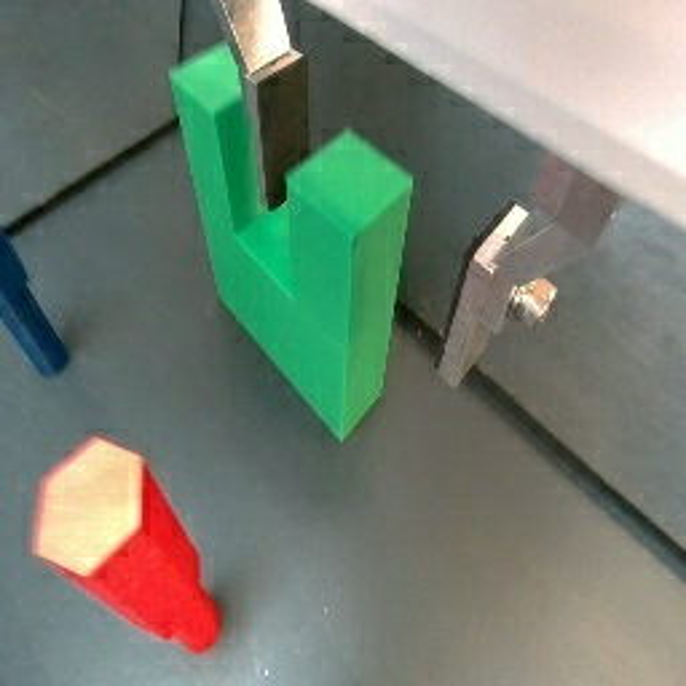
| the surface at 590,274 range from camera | 7.6 in |
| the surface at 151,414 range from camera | 8.3 in |
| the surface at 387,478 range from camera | 7.8 in |
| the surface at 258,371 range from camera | 8.8 in |
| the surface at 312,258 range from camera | 5.8 in |
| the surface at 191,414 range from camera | 8.3 in |
